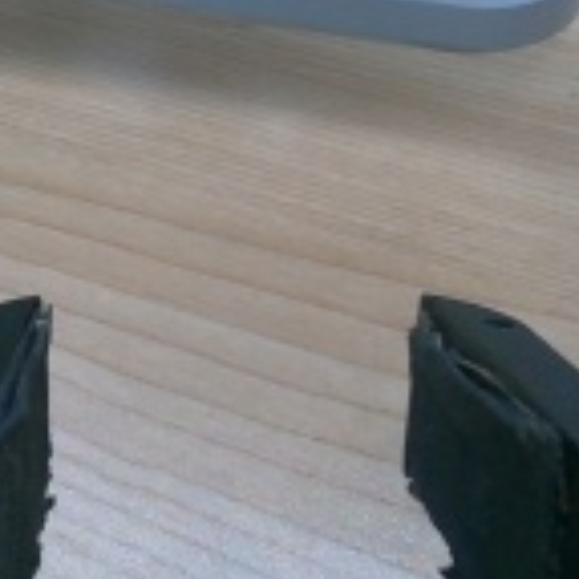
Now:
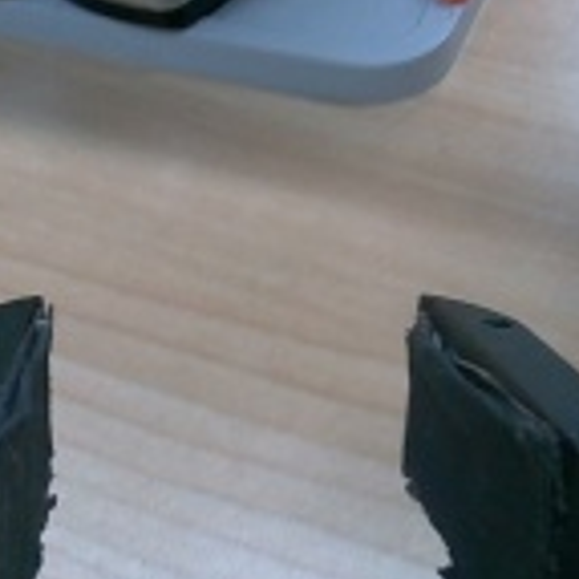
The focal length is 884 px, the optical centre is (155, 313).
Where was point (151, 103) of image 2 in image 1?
[257, 55]
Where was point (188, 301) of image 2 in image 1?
[304, 251]
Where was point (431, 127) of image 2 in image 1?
[559, 72]
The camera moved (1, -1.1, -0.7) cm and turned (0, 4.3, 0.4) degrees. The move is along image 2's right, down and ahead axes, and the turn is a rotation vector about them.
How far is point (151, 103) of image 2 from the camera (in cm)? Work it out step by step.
In image 1: (257, 55)
Lens distortion: small
Corrected for the turn = (257, 55) rotated by (0, -4.3, -0.4) degrees = (188, 56)
Disparity in y = 56 - 103 = -47 px
Pixels from centre = 56 - 313 = -257 px
Depth = (focal length · move down - pixels from centre · move ahead) / disparity = (884 · (-1.1) - (-257) · (-0.7)) / (-47) = (-972.4 - 179.9) / (-47) = -1152.3 / (-47) = 24.5 cm
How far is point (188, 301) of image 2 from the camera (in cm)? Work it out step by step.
In image 1: (304, 251)
Lens distortion: small
Corrected for the turn = (304, 251) rotated by (0, -4.3, -0.4) degrees = (236, 251)
Disparity in y = 251 - 301 = -50 px
Pixels from centre = 251 - 313 = -62 px
Depth = (focal length · move down - pixels from centre · move ahead) / disparity = (884 · (-1.1) - (-62) · (-0.7)) / (-50) = (-972.4 - 43.4) / (-50) = -1015.8 / (-50) = 20.3 cm
